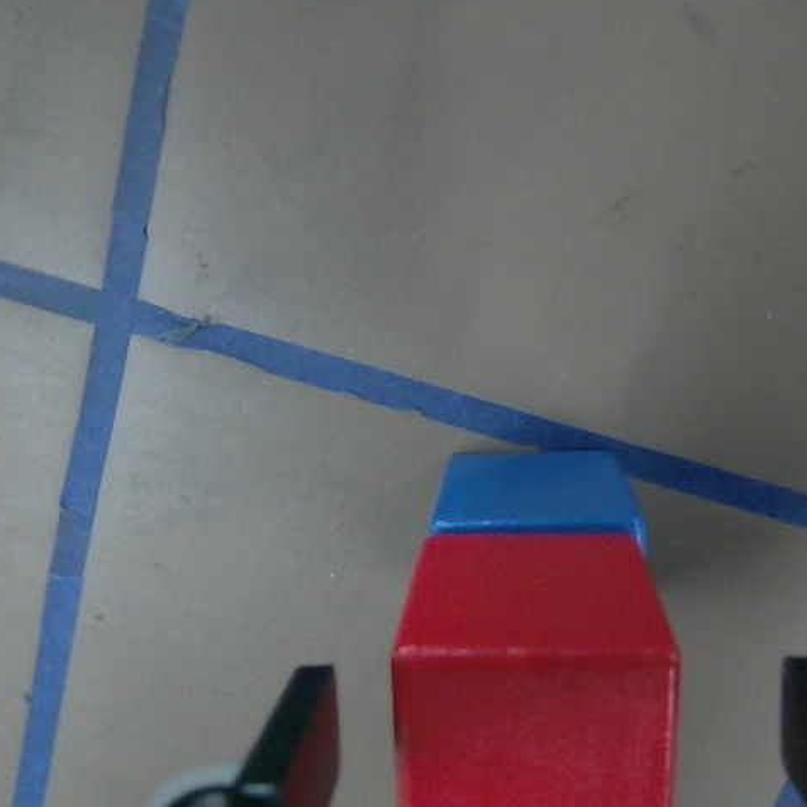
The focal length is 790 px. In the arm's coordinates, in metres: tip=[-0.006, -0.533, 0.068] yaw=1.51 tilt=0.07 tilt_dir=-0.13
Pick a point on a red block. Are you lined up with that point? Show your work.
Red block: pixel (536, 673)
Spot straight below the gripper: (555, 686)
Gap right in the picture ≈ -0.005 m
Gap up in the picture ≈ 0.017 m
Picture right, in the arm's axes = (cos(yaw), sin(yaw)) = (cos(1.51), sin(1.51)) = (0.061, 0.998)
Picture up, in the arm's axes = (-sin(yaw), cos(yaw)) = (-0.998, 0.061)
Move = gap right · picture right + gap up · picture up = -0.005 · (0.061, 0.998) + 0.017 · (-0.998, 0.061) = (-0.017, -0.004) m
New position = tip + move = (-0.006, -0.533) + (-0.017, -0.004) = (-0.023, -0.537) m
Distance to move = √((-0.017)² + (-0.004)²) = 0.017 m
Lined up (within 0.02 m)? 0.017 < 0.02, so yes
